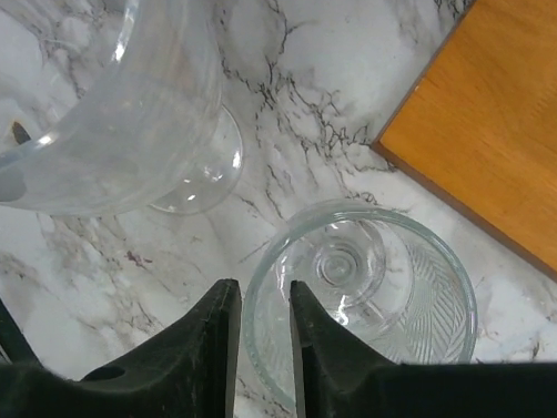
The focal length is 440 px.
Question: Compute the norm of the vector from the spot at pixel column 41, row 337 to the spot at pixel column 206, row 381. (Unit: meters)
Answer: 0.194

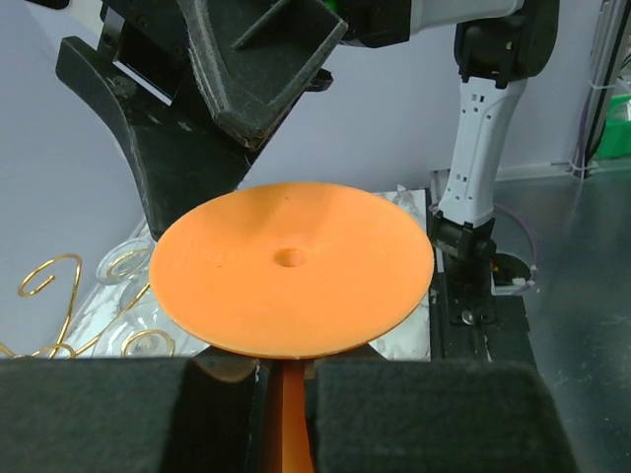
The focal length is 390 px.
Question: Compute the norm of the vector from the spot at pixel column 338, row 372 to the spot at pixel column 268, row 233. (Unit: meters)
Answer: 0.084

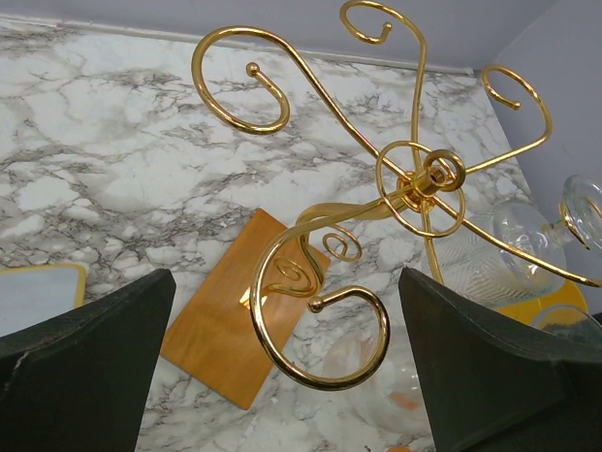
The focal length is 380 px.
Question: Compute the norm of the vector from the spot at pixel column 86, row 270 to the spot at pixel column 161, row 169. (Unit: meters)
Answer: 0.153

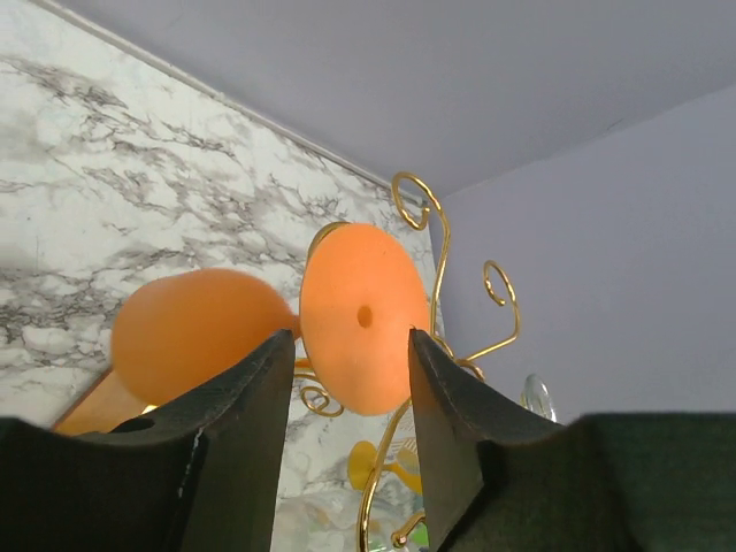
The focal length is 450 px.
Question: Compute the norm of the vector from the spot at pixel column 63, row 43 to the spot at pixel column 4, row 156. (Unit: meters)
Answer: 0.152

